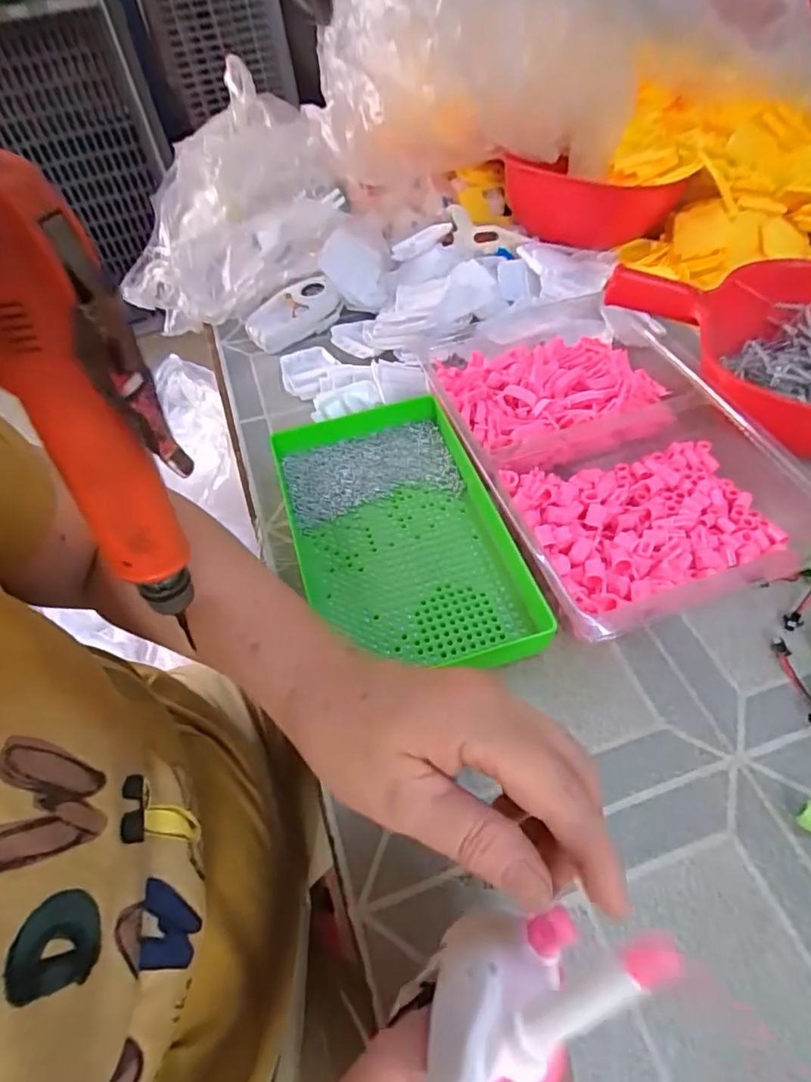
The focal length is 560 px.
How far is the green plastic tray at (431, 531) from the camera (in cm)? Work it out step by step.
Edge pixels: (418, 396), (485, 668)
Real size ≈ 21.2 cm
Size in the image = √((485 - 418)² + (668 - 396)²) = 280 px
Depth = focal length × real size / size in the image = 560 × 21.2 / 280 = 42.4 cm
